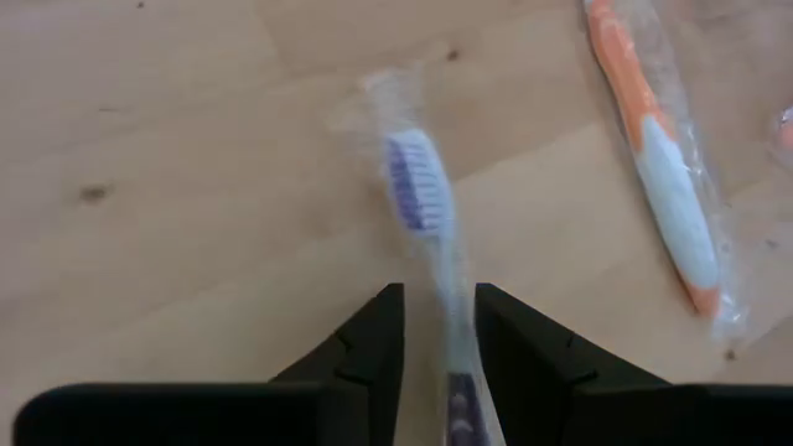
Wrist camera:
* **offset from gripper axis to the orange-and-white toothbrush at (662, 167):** right: 81 millimetres, then up: 27 millimetres
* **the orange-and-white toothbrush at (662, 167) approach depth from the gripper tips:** 41 millimetres
